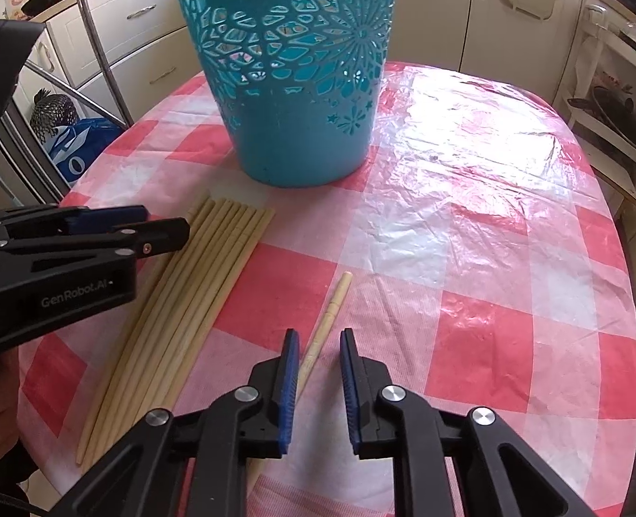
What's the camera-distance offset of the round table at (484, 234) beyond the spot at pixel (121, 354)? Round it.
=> Measured from the camera, the round table at (484, 234) sits behind the spot at pixel (121, 354) by 0.03 m.
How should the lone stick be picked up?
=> Grip it gently around the middle
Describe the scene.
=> A table with a red and white checkered cover holds a bundle of thin wooden sticks, one separate stick and a teal container with cut-out patterns. Black gripper jaws reach in from the bottom, and another black device marked GenRobot.AI is at the left. Cabinets and a shelf are in the background.
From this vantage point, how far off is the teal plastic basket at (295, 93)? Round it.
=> The distance between the camera and the teal plastic basket at (295, 93) comes out to 0.13 m.
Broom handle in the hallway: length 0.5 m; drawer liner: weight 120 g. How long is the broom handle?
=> 0.5 m
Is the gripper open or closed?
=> Open
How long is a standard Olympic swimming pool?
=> 50 metres
